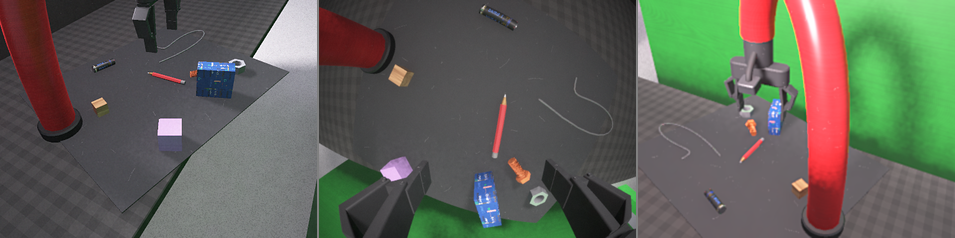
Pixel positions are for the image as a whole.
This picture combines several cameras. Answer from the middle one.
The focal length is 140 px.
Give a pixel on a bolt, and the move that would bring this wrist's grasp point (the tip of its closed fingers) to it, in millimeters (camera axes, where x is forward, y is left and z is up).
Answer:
(519, 171), offset (116, -66, -46)

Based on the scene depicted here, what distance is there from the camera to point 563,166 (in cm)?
25.3

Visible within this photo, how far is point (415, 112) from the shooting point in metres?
0.230

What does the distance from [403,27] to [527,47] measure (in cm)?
22.6

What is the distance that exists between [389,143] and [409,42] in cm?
19.9

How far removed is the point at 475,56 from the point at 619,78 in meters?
0.356

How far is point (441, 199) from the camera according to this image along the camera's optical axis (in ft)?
0.890

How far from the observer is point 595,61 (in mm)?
204

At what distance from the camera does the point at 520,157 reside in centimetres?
24.7

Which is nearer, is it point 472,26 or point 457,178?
point 472,26

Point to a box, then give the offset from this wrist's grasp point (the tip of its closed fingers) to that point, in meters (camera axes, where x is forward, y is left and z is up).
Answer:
[487,199], offset (0.066, -0.004, -0.070)

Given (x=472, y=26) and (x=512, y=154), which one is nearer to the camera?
(x=472, y=26)

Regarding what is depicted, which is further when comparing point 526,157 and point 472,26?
point 526,157

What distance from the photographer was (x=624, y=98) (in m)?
0.220

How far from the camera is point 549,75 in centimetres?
21.4

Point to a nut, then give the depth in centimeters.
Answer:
(536, 193), 24.7 centimeters

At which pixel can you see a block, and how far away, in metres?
[397,169], 0.211 metres

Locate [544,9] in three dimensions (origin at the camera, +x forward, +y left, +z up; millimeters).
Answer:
(188, -129, 209)

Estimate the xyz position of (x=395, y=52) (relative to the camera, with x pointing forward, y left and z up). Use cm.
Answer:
(20.7, 15.1, 12.1)

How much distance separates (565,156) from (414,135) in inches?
11.95

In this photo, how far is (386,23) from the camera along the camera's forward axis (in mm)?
192

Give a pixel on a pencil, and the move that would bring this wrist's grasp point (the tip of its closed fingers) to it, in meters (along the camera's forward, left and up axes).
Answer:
(499, 128), offset (0.108, -0.026, 0.034)

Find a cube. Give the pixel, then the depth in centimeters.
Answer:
(400, 75), 19.0 centimeters
